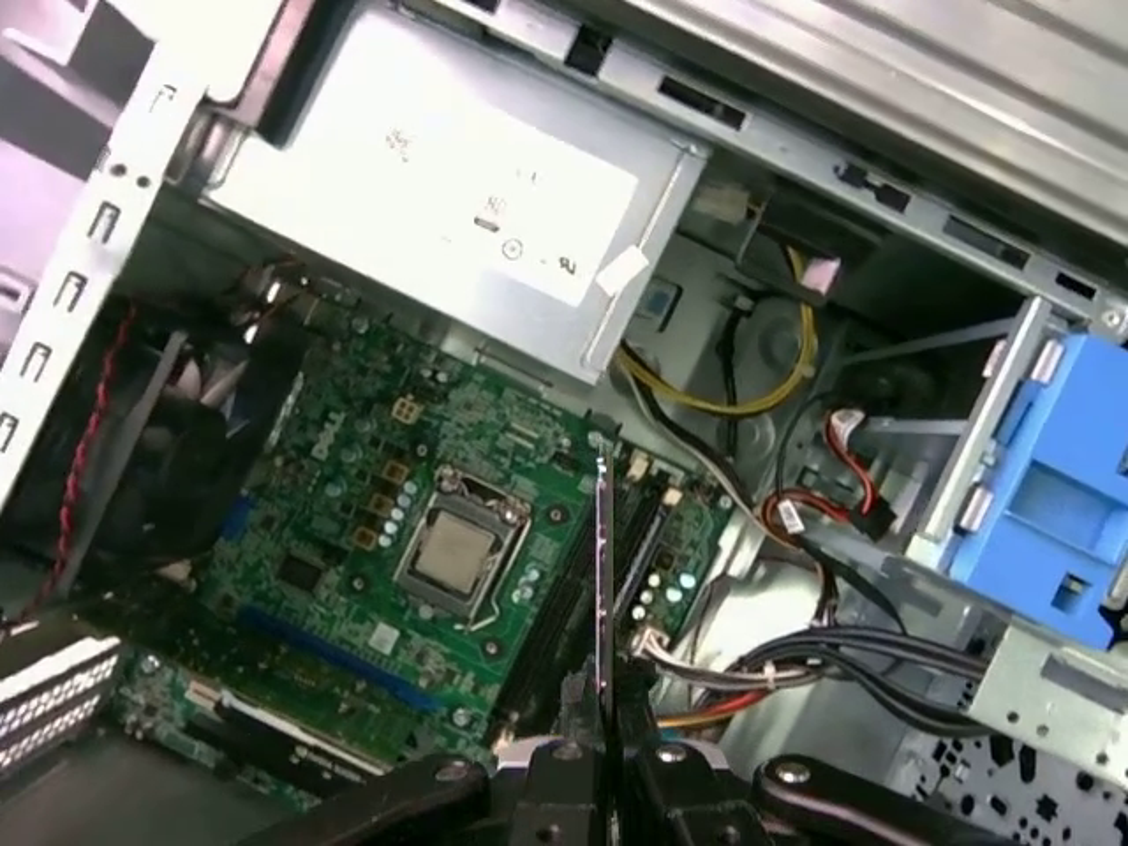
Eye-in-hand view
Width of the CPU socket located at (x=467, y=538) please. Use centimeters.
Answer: Approximately 5.0 centimeters
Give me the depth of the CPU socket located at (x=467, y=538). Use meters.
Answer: Approximately 0.347 meters
